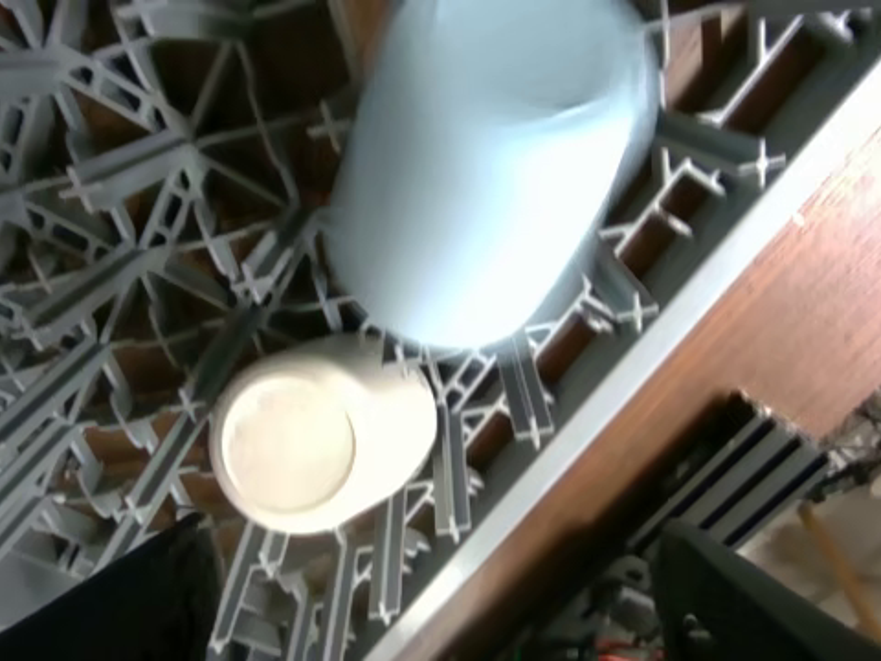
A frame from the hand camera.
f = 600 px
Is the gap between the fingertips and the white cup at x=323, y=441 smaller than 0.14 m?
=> Yes
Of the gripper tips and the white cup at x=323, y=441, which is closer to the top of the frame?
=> The white cup at x=323, y=441
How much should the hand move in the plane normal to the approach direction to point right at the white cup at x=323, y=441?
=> 0.033 m to the left, 0.040 m down
